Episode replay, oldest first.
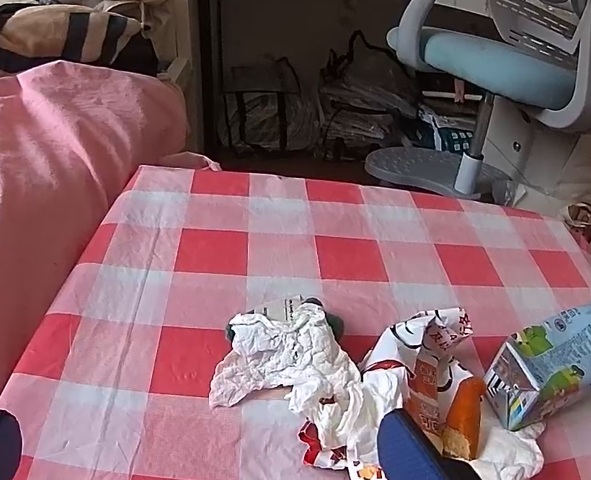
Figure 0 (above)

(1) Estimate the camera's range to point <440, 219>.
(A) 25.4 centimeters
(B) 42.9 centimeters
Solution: B
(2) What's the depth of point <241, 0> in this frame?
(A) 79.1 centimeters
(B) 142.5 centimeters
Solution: B
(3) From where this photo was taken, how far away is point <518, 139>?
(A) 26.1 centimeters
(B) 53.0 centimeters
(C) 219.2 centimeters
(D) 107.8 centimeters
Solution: D
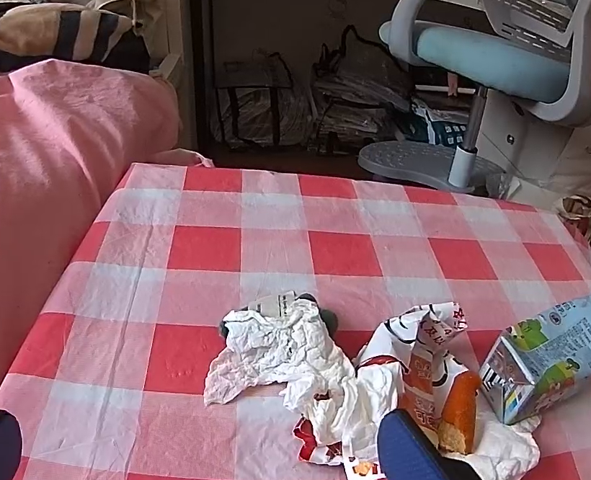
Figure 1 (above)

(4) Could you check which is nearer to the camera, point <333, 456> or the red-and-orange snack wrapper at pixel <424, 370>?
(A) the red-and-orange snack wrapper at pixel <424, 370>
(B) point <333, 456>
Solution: B
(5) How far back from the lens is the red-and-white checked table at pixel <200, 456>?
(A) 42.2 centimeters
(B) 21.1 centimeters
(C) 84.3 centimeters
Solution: B
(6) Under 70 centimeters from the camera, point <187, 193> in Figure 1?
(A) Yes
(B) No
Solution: A
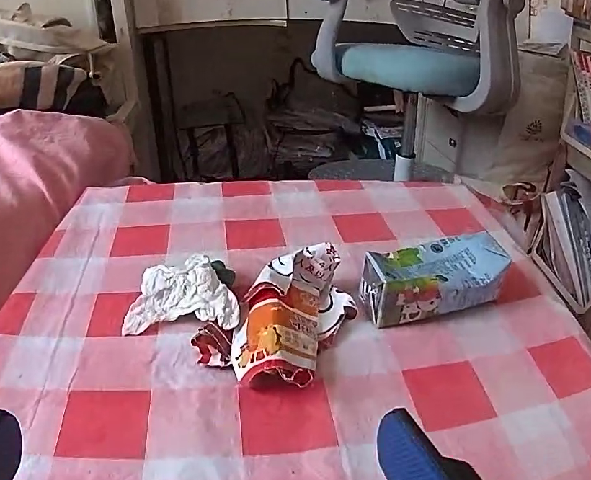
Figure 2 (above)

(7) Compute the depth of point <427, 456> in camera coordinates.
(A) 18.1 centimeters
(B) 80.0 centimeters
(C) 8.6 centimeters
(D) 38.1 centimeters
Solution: C
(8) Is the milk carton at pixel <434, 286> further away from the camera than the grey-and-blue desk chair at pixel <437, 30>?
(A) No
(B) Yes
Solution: A
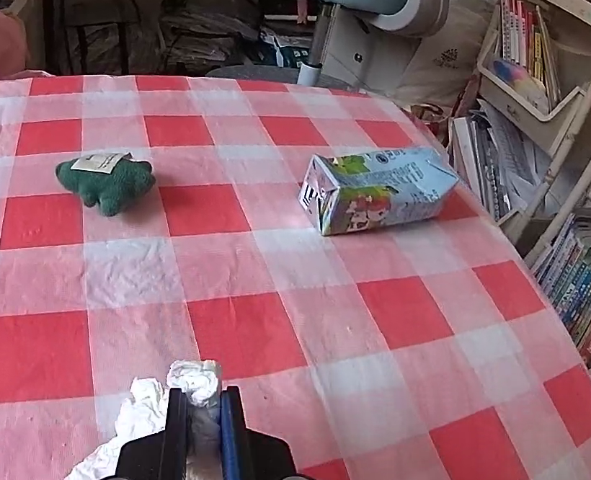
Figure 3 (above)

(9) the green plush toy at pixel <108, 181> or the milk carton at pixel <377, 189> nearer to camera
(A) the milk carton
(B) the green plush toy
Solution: B
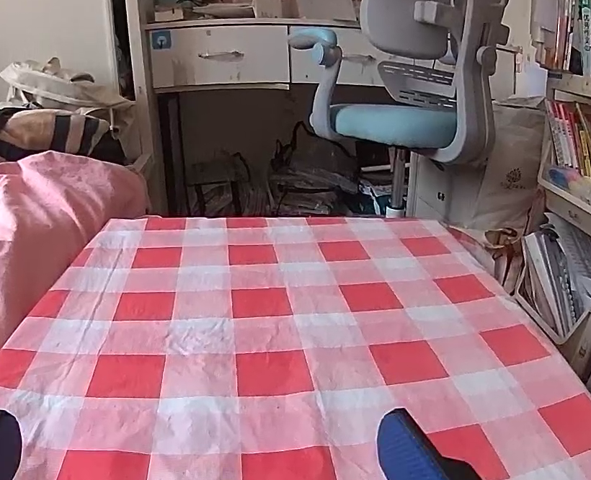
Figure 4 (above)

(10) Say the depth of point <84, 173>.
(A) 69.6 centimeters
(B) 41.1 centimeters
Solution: A
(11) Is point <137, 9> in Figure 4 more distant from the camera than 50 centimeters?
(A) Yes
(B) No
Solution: A
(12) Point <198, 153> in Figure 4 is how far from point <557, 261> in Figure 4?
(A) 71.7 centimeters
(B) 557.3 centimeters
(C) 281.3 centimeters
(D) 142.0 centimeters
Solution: D
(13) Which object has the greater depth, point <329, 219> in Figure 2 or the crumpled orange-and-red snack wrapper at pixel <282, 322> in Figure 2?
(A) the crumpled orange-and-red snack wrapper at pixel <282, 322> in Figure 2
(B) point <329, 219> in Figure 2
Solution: B
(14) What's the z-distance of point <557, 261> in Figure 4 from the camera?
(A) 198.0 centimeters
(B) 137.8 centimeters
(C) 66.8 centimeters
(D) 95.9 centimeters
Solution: D
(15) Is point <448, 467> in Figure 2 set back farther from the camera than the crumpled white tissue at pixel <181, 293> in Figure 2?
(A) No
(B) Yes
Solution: A
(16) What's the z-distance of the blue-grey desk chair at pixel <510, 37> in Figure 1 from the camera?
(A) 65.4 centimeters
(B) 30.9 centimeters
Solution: A
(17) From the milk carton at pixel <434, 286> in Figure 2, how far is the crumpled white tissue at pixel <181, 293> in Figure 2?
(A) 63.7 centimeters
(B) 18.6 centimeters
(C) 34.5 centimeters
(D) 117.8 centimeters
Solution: B
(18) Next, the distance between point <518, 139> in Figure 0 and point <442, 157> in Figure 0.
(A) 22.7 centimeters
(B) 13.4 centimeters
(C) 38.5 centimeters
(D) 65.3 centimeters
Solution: A
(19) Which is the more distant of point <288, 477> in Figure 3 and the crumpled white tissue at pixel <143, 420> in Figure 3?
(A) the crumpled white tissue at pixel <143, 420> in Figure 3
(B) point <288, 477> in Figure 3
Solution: A
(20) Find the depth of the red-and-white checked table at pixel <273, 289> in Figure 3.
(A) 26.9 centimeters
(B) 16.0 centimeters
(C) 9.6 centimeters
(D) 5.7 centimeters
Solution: A
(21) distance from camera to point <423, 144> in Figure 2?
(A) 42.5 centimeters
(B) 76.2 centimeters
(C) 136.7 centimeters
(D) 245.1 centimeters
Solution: C
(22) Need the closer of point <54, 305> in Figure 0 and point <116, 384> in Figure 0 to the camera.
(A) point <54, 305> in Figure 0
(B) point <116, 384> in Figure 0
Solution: B
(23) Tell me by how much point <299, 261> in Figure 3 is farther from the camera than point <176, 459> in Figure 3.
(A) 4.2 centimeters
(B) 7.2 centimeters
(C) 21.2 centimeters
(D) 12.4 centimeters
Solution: C
